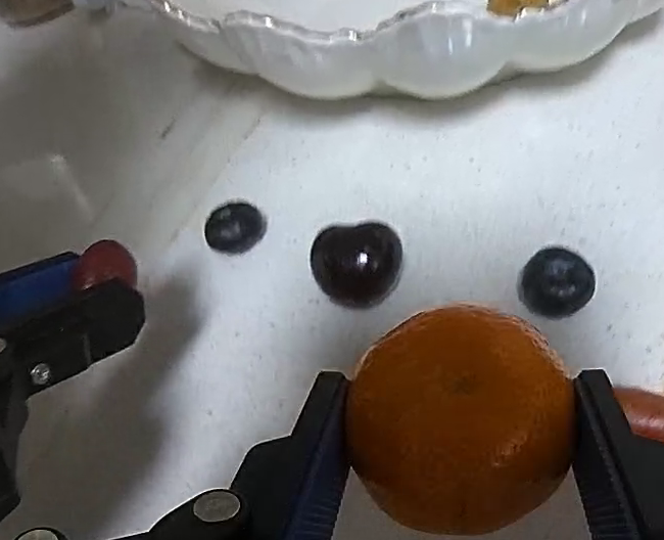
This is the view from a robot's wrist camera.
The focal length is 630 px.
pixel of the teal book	not visible
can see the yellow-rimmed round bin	no
